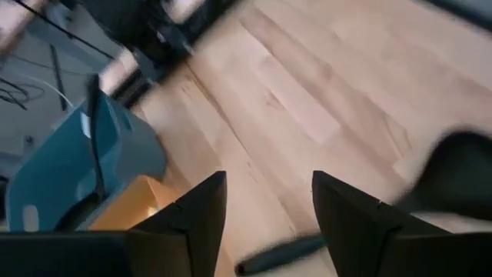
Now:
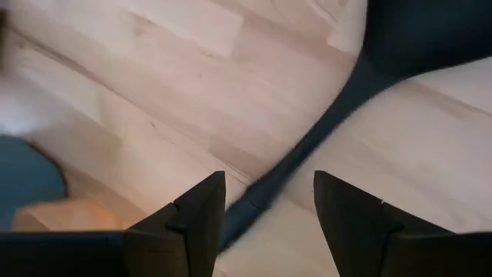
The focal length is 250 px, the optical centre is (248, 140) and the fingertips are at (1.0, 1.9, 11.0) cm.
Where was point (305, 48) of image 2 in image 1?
[376, 163]
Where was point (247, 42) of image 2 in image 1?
[337, 143]
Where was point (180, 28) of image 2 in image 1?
[296, 114]
